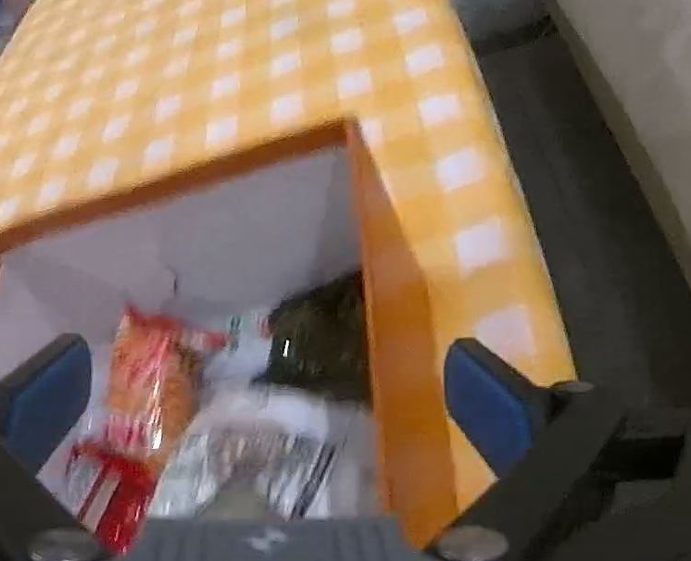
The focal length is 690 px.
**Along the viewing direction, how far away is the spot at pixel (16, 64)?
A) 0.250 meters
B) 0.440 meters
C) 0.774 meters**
C) 0.774 meters

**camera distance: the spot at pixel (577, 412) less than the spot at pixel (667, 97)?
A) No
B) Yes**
B) Yes

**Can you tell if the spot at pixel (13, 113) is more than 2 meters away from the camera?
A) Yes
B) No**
B) No

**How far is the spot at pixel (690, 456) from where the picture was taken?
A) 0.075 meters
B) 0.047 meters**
A) 0.075 meters

